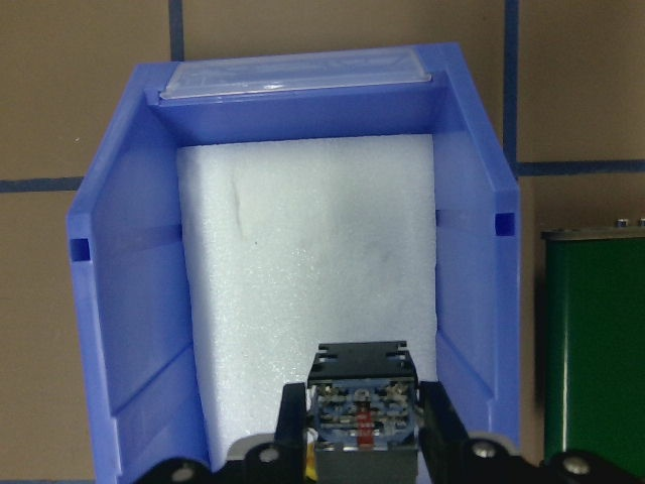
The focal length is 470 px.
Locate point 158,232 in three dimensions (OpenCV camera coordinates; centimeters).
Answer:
(-10.5, -0.5, 29.1)

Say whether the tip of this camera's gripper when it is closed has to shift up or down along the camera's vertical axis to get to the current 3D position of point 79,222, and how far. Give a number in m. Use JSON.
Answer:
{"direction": "up", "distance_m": 0.067}

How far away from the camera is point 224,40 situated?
34.0 centimetres

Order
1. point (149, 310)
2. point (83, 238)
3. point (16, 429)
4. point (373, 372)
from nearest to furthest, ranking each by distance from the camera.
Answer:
point (373, 372) < point (83, 238) < point (149, 310) < point (16, 429)

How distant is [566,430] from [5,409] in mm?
412

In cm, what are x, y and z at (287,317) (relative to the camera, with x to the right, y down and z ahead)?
(-2.7, 5.3, 32.5)

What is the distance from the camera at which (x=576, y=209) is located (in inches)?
13.52

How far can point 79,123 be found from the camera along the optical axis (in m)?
0.348

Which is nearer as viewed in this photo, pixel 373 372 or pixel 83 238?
pixel 373 372

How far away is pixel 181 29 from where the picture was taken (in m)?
0.340

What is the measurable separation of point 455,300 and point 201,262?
17.2cm

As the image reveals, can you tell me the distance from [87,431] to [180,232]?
186 mm

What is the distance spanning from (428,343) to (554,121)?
0.185 meters

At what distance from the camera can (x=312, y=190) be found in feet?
1.049

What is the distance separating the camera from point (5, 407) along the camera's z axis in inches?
14.52

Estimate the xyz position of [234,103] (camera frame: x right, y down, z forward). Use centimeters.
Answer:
(-5.6, -8.4, 28.3)

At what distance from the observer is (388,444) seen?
14.4cm

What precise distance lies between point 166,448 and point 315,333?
4.60 inches

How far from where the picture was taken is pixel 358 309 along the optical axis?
12.73 inches

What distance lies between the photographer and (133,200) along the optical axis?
261 mm

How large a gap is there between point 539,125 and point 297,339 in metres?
0.233

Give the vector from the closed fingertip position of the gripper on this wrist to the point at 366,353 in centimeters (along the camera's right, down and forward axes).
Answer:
(0.3, -1.6, 1.5)

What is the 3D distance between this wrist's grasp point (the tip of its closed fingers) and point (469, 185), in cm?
13.5

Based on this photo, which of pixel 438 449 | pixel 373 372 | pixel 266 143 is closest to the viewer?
pixel 438 449

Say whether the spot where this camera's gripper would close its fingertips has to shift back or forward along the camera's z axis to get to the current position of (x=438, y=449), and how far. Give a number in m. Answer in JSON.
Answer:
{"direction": "back", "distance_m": 0.033}

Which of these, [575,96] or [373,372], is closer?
[373,372]

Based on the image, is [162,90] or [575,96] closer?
[162,90]
